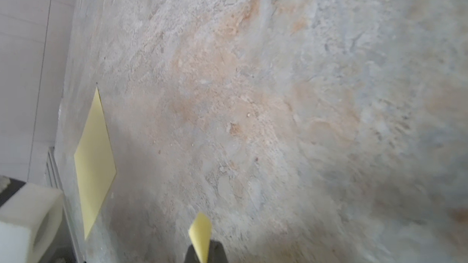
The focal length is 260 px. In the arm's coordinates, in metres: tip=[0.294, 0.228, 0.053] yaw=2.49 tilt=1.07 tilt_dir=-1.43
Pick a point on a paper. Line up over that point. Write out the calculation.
Paper: at (202, 232)
Spot straight below the gripper: (275, 236)
Error right in the image ≈ 0.000 m
Error up in the image ≈ 0.008 m
Image right, in the arm's axes = (cos(yaw), sin(yaw)) = (cos(2.49), sin(2.49)) = (-0.795, 0.606)
Image up, in the arm's axes = (-sin(yaw), cos(yaw)) = (-0.606, -0.795)
Move = error right × image right + error up × image up = 0.000 × (-0.795, 0.606) + 0.008 × (-0.606, -0.795) = (-0.005, -0.006) m
Target = tip + move = (0.294, 0.228) + (-0.005, -0.006) = (0.289, 0.222) m
Length of the move = √((-0.005)² + (-0.006)²) = 0.008 m
Lined up before the move (within 0.02 m)? 0.008 < 0.02, so yes
